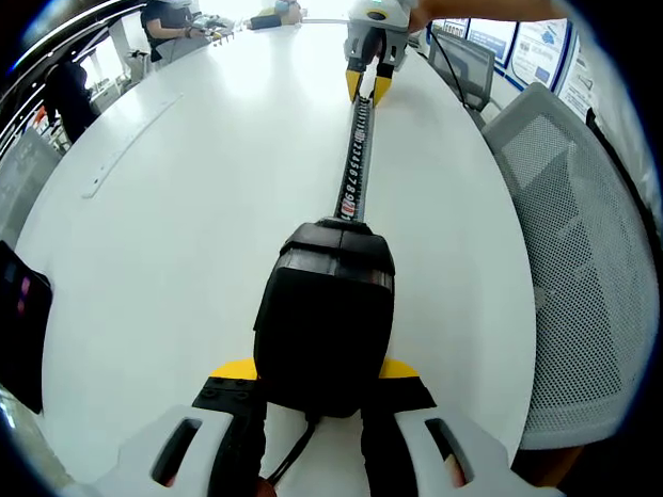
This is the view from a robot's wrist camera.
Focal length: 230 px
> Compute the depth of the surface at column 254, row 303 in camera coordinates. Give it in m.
0.151 m
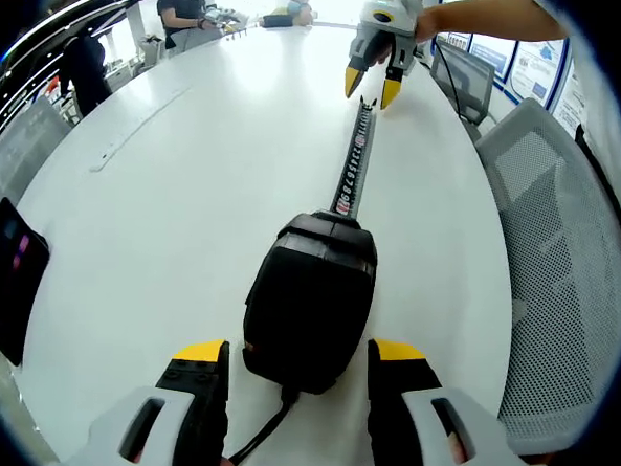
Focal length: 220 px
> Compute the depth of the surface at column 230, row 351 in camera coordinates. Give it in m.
0.133 m
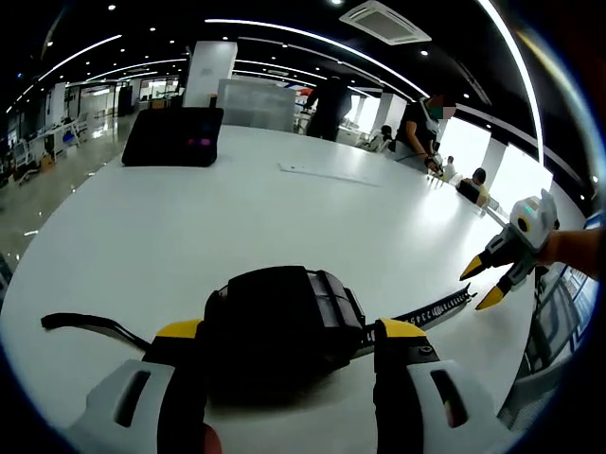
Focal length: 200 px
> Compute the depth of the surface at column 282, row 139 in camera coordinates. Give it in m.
0.785 m
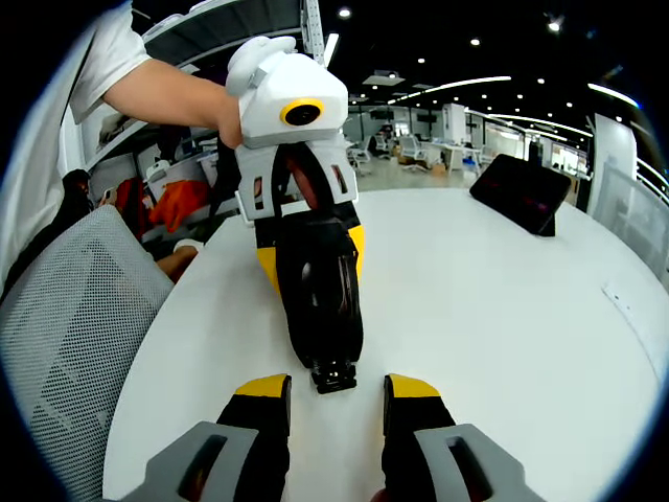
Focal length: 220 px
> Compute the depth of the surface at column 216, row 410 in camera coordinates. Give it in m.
0.109 m
